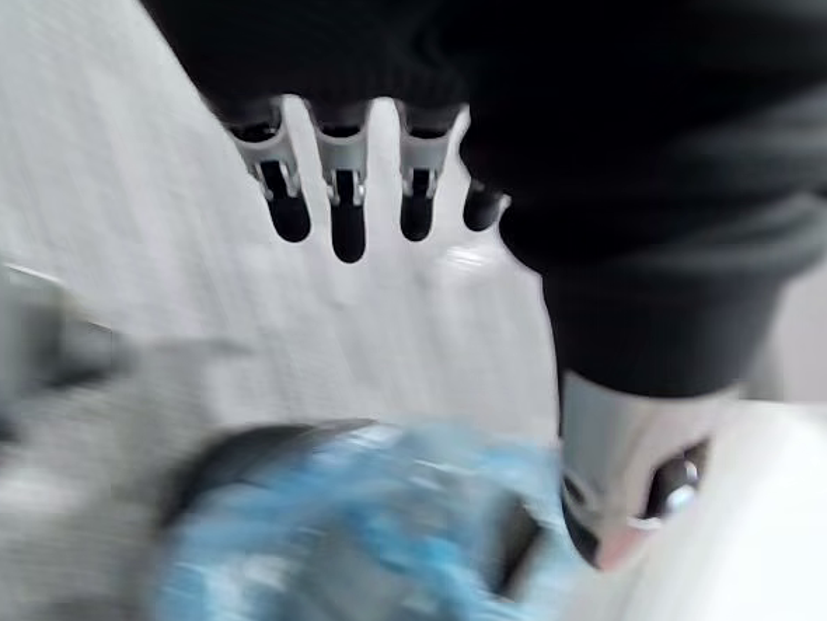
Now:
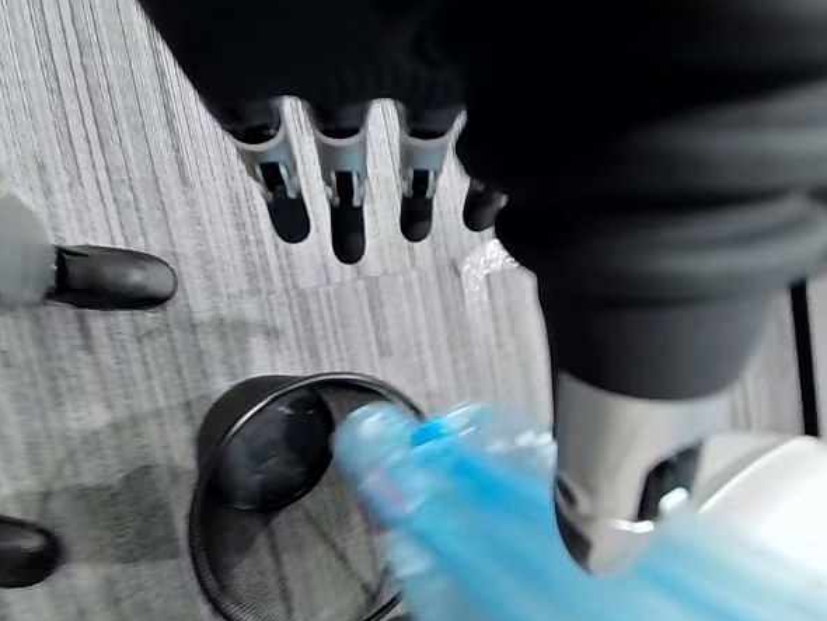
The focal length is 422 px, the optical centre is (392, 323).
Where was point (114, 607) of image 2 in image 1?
out of view
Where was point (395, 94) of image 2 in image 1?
on the gripper
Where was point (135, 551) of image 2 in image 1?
out of view
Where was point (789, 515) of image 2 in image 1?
[787, 481]
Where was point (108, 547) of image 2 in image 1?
out of view
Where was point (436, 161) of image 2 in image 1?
on the gripper
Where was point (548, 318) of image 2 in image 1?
on the gripper
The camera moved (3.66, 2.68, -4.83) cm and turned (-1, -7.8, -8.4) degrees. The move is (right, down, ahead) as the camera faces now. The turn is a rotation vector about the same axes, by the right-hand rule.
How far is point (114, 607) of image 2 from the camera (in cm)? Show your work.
Same point in image 1: out of view, so can't triangulate
Estimated depth ≈ 47.6 cm
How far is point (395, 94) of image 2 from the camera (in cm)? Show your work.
Same point in image 1: it moves with the camera, so can't triangulate
Estimated depth ≈ 7.3 cm
